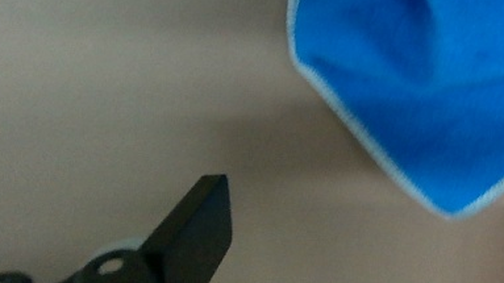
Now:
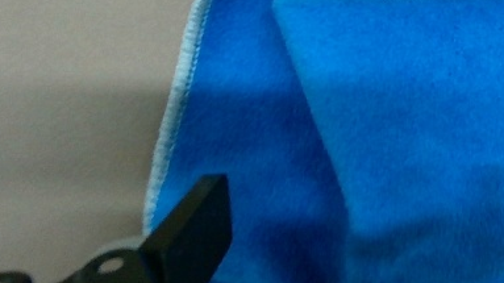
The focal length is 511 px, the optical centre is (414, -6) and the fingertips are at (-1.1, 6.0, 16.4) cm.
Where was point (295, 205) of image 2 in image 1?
[391, 23]
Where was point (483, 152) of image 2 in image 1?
out of view
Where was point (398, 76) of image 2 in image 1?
out of view
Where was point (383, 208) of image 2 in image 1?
[458, 18]
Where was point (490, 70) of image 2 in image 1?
out of view
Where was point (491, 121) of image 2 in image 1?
out of view
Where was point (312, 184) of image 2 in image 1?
[402, 9]
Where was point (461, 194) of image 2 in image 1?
out of view
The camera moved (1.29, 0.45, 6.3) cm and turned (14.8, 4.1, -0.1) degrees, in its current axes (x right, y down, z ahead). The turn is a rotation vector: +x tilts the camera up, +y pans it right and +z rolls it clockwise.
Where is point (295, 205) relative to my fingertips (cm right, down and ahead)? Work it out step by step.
Same point in image 1: (391, 23)
Lens distortion: small
Without the rotation = (391, 23) rotated by (-14.8, -4.1, 0.1) degrees = (352, 161)
Parallax in x = 352 - 295 = 57 px
Pixels from centre = 352 - 414 = -62 px
Depth = (focal length * move right - pixels from centre * move ahead) / parallax = (511 * 1.29 - (-62) * 6.3) / 57 = (659.19 - (-390.6)) / 57 = 1049.79 / 57 = 18.4 cm
Right of the camera = (x - centre x) * depth / focal length = (295 - 414) * 18.4 / 511 = -4.3 cm
Down from the camera = (y - centre y) * depth / focal length = (205 - (-6)) * 18.4 / 511 = 7.6 cm
From the fingertips = (right, down, depth) - fingertips = (-4.3, 7.6, 18.4) - (-1.1, 6.0, 16.4) = (-3.2, 1.6, 2.0) cm
Would closing now pinch that exact spot? no
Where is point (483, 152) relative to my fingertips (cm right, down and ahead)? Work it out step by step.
Same point in image 1: out of view, so can't triangulate
Depth ≈ 16.7 cm
Right of the camera = (x - centre x) * depth / focal length = (483 - 414) * 16.7 / 511 = 2.3 cm
Down from the camera = (y - centre y) * depth / focal length = (152 - (-6)) * 16.7 / 511 = 5.2 cm
From the fingertips = (right, down, depth) - fingertips = (2.3, 5.2, 16.7) - (-1.1, 6.0, 16.4) = (3.4, -0.8, 0.3) cm
Would closing now pinch that exact spot? maybe
